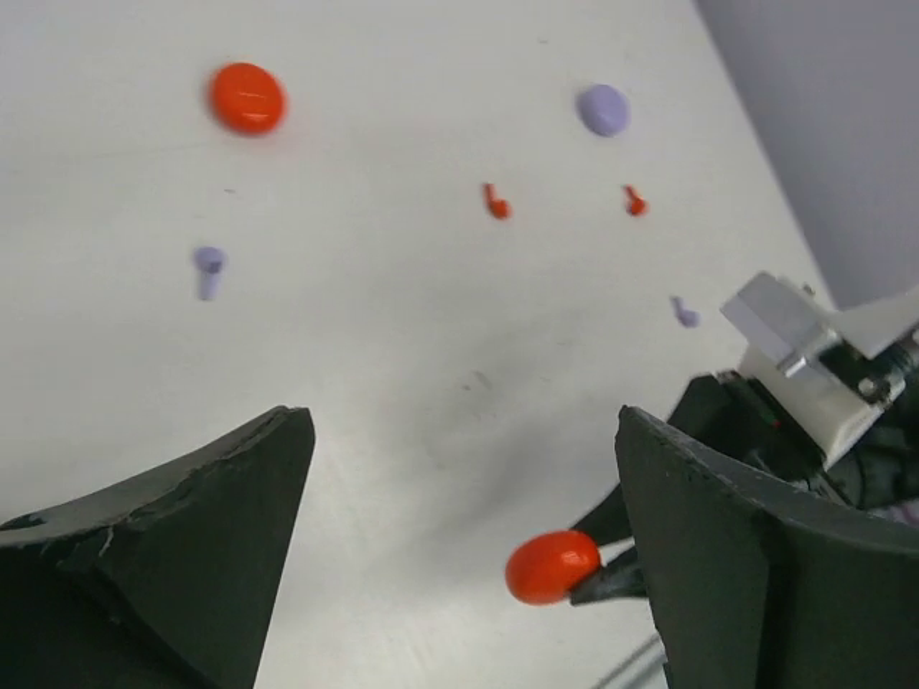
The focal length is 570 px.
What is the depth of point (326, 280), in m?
0.38
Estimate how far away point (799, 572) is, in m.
0.07
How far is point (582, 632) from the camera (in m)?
0.41
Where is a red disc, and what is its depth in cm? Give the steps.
Position in the image: (247, 96)
Opposite edges: (211, 98), (285, 98)
Span in the image = 285 - 211 = 74 px
Actual span ≈ 4.7 cm
Depth = focal length · actual span / span in the image = 570 · 4.7 / 74 = 36.2 cm
